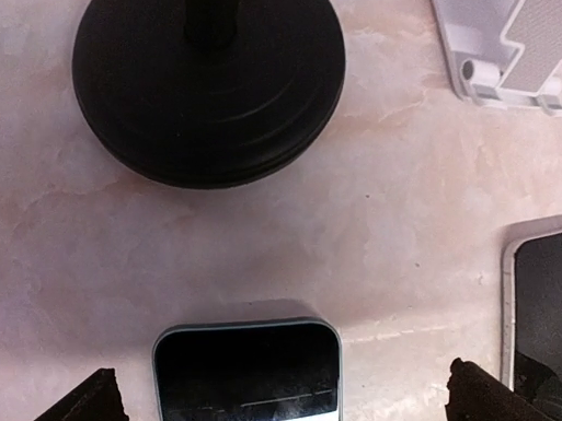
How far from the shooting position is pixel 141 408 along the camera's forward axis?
5.33 inches

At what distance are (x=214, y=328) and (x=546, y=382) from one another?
182 mm

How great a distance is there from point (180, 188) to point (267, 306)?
57 mm

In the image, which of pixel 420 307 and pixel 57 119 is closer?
pixel 57 119

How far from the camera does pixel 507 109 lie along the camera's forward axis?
0.179 m

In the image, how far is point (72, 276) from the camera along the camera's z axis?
135 mm

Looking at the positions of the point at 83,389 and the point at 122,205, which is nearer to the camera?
the point at 83,389

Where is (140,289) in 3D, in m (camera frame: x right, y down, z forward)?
(-0.053, 0.030, 0.140)

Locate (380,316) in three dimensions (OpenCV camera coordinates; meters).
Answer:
(0.042, 0.045, 0.156)

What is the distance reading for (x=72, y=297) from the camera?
5.28 inches

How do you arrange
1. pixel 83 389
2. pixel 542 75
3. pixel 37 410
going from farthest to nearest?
pixel 542 75 → pixel 37 410 → pixel 83 389

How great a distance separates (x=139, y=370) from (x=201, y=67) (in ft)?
0.390

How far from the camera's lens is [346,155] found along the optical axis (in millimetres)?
159

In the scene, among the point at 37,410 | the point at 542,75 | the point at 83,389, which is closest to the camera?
the point at 83,389

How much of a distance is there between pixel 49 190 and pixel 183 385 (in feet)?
0.301

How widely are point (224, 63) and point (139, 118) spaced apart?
3.7cm

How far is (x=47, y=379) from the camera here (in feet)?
0.422

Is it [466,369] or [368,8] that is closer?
[466,369]

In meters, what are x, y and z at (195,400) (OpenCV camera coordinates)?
(-0.032, 0.072, 0.131)

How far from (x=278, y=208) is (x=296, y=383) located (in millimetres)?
69

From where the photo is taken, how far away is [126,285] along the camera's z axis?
139mm

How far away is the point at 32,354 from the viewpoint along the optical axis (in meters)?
0.128

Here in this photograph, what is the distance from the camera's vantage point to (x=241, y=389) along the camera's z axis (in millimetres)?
135
